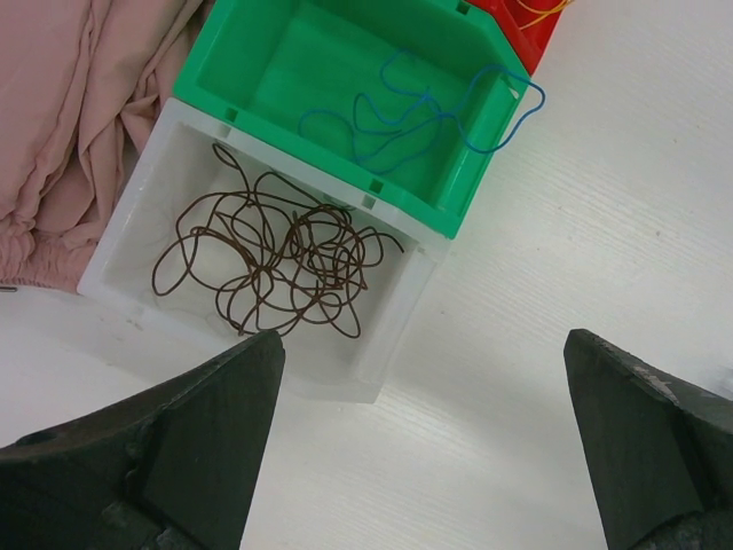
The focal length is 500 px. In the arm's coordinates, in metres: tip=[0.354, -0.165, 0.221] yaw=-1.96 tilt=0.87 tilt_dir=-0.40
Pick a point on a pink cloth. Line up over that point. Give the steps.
Pink cloth: at (58, 68)
Where the gripper would land: (420, 300)
Error right in the image ~ -0.200 m
Error up in the image ~ 0.133 m
Image right, in the arm's axes = (cos(yaw), sin(yaw)) = (cos(-1.96), sin(-1.96)) = (-0.379, -0.925)
Image up, in the arm's axes = (-sin(yaw), cos(yaw)) = (0.925, -0.379)
Move = error right * image right + error up * image up = -0.200 * (-0.379, -0.925) + 0.133 * (0.925, -0.379) = (0.199, 0.135) m
New position = tip + move = (0.354, -0.165) + (0.199, 0.135) = (0.553, -0.030) m
Distance to move = sqrt(0.199**2 + 0.135**2) = 0.240 m
Lined up already (within 0.02 m)? 0.240 >= 0.02, so no
